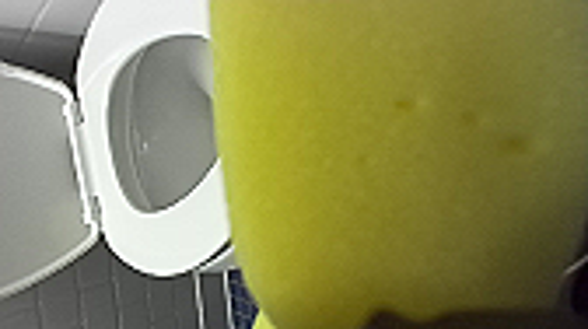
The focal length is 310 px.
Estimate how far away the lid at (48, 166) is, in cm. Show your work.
Actual size ≈ 32.3 cm
Opposite edges: (48, 274), (49, 78)
Size in the image = √((49 - 48)² + (274 - 78)²) = 196 px
Depth = focal length × actual size / size in the image = 310 × 32.3 / 196 = 51.1 cm
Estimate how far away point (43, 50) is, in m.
0.635
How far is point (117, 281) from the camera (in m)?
0.820
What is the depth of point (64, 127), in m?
0.525
